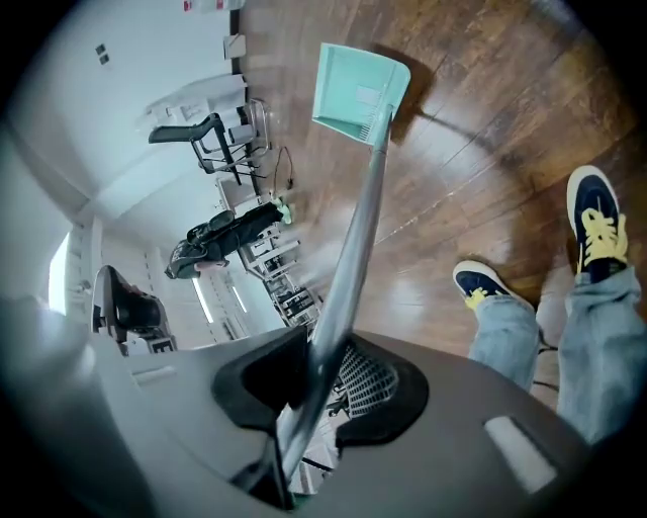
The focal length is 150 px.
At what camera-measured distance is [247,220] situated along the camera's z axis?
4.137 feet

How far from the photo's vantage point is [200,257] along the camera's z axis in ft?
3.535
